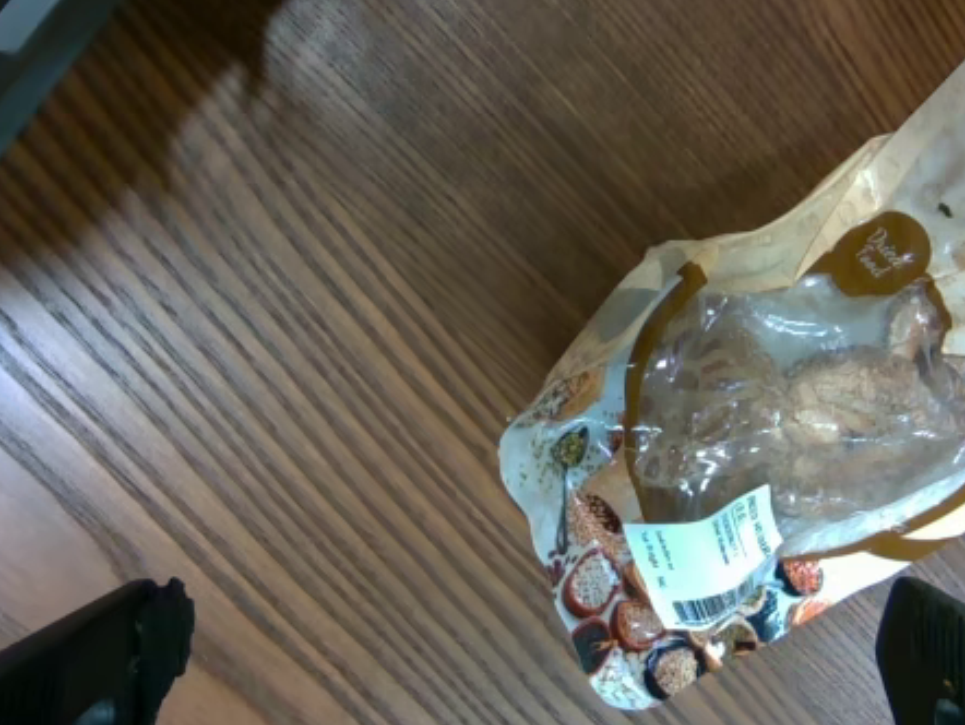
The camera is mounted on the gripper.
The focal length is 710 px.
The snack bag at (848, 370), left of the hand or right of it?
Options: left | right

right

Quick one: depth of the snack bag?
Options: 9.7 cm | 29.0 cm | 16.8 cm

16.8 cm

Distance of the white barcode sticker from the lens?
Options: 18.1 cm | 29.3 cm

18.1 cm

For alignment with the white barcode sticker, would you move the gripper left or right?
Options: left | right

right

